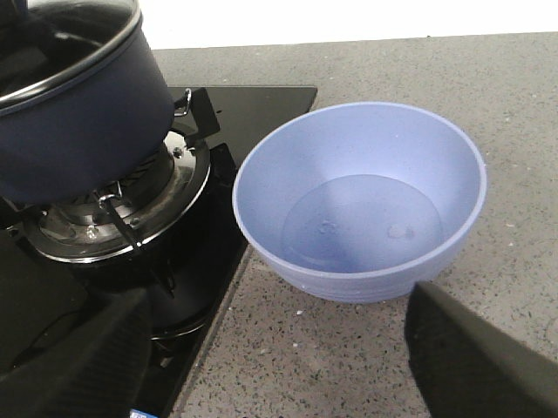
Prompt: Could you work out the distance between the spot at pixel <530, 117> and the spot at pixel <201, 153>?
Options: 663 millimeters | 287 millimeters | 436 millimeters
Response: 287 millimeters

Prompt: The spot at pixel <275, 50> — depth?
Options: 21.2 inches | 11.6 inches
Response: 21.2 inches

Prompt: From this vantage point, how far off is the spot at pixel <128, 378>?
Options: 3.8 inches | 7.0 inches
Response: 3.8 inches

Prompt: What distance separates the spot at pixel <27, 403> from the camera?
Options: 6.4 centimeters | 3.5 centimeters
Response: 6.4 centimeters

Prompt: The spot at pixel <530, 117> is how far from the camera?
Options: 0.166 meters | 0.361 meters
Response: 0.361 meters

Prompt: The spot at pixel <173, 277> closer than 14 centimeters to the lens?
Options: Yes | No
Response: No

